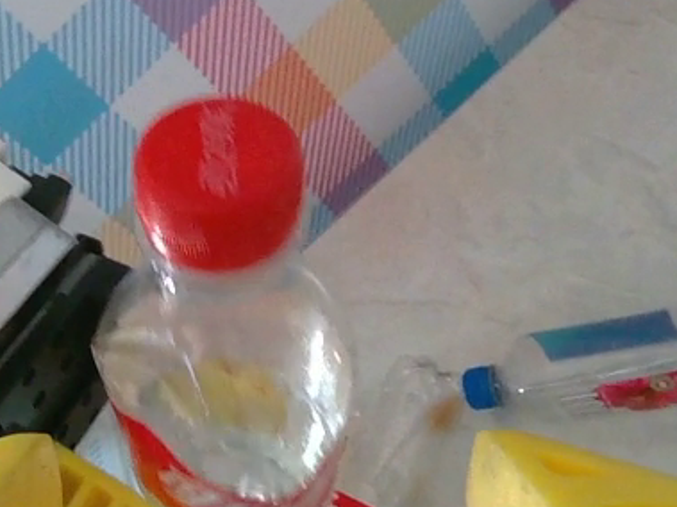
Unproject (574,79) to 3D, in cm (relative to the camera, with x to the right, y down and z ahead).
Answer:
(22.6, -17.0, 70.0)

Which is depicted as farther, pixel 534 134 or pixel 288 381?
pixel 534 134

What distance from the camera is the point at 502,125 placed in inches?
28.24

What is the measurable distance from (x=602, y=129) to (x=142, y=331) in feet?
1.882

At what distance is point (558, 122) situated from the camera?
68.0 centimetres

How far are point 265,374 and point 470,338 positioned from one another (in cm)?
46.3

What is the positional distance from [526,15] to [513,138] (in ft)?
0.692

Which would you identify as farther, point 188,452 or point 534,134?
point 534,134

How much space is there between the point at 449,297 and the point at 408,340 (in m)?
0.052

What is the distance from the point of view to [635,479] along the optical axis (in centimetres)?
8.1

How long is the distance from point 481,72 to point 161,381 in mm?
745

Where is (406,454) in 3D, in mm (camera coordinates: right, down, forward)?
(51, 157, 573)

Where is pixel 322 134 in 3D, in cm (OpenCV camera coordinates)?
(-1.9, -13.3, 78.4)

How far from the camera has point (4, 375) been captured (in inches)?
8.57

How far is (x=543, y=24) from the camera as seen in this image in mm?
843

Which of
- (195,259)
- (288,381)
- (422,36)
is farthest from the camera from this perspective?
(422,36)

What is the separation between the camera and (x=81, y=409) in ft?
0.862

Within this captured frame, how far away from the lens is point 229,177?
11.6 centimetres

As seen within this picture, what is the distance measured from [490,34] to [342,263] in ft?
1.058

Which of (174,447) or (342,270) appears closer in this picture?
(174,447)

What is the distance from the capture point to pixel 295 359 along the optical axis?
156mm

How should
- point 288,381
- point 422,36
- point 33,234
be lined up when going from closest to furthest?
point 288,381 → point 33,234 → point 422,36

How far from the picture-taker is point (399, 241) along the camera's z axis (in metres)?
0.704
